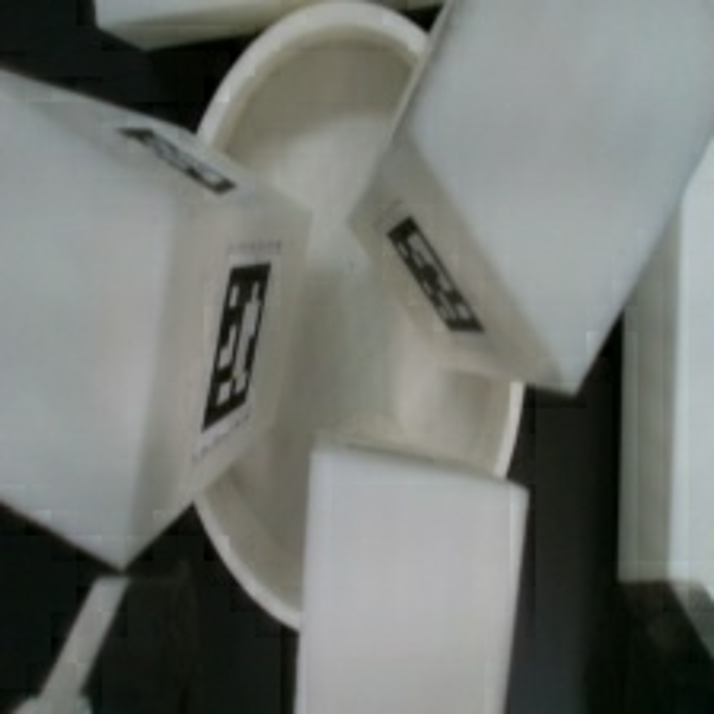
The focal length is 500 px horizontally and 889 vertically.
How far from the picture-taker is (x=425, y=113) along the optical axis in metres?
0.070

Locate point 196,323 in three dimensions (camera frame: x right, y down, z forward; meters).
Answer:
(-0.028, -0.003, 0.085)

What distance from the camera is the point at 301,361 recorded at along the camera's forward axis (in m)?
0.162

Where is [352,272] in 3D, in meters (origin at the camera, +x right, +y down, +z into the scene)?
(-0.003, -0.014, 0.159)

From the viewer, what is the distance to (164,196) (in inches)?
2.87

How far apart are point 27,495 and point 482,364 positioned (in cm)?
8.4

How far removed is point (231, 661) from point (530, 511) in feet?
0.365

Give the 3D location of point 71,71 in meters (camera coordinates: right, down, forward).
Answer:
(-0.090, -0.049, 0.157)

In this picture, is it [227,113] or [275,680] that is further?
[275,680]

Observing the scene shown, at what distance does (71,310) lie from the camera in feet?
0.243

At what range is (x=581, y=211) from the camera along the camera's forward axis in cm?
7.2

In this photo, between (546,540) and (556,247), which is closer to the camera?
(556,247)

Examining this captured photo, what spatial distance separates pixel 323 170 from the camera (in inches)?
6.11

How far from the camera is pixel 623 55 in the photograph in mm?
69

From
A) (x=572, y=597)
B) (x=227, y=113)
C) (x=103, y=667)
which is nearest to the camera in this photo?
(x=103, y=667)

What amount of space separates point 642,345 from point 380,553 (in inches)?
4.57

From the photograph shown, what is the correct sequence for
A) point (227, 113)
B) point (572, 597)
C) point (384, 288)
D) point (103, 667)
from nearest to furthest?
point (103, 667), point (227, 113), point (384, 288), point (572, 597)

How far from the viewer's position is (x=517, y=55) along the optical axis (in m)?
0.069

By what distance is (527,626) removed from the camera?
7.19 inches

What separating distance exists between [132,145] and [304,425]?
0.088 m

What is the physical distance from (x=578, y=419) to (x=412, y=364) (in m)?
0.060

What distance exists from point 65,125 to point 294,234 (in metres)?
0.057

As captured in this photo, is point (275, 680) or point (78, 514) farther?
point (275, 680)
